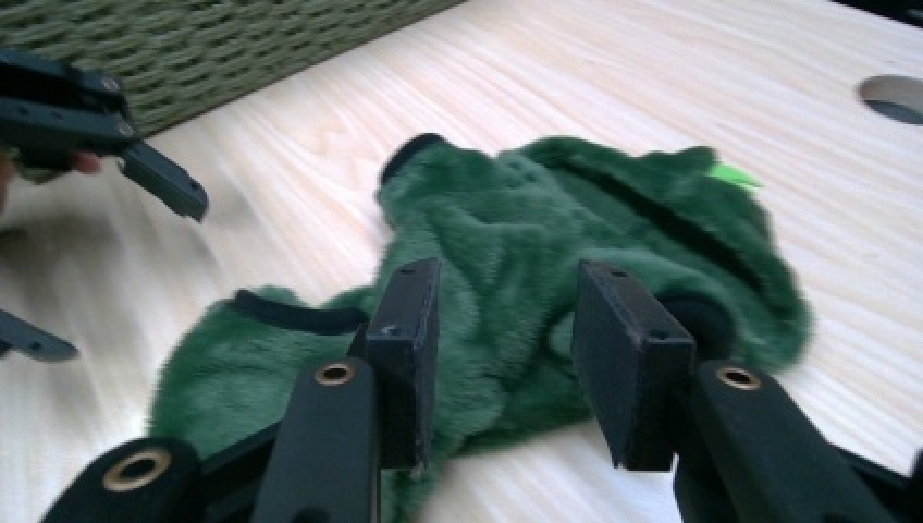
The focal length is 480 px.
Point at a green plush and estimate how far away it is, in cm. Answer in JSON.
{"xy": [549, 205], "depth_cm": 19.7}
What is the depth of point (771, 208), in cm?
23.5
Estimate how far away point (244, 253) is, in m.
0.24
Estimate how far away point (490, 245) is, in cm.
18.1
